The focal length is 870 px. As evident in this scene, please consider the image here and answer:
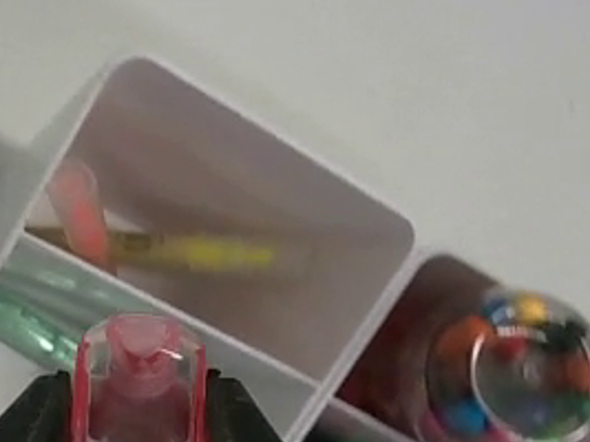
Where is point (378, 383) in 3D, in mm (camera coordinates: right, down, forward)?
(24, 47, 254)

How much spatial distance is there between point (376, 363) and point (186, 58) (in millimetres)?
164

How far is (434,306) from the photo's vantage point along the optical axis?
0.815 ft

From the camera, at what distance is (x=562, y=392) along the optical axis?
226 millimetres

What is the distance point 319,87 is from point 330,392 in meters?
0.182

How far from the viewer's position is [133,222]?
304 millimetres

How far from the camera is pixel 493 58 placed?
443mm

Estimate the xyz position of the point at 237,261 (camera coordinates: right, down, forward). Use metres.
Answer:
(-0.019, 0.013, 0.274)

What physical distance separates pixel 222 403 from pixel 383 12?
1.030 ft

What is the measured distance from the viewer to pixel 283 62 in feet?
1.250

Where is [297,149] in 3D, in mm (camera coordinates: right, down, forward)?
(0, -18, 220)

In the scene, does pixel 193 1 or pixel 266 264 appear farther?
pixel 193 1

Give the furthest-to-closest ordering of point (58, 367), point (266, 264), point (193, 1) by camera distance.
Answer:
point (193, 1) > point (58, 367) > point (266, 264)

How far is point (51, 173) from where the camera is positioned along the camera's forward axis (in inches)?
7.90

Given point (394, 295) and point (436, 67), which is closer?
point (394, 295)

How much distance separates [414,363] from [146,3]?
0.191 metres

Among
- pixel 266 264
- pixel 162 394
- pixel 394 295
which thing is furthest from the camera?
pixel 266 264

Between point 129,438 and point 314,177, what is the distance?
10.8cm

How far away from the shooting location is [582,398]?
0.227 meters

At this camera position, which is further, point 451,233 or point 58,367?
point 451,233

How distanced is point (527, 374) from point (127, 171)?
130 mm

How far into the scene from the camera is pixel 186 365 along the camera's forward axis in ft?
0.460

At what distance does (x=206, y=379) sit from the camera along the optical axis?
0.142m
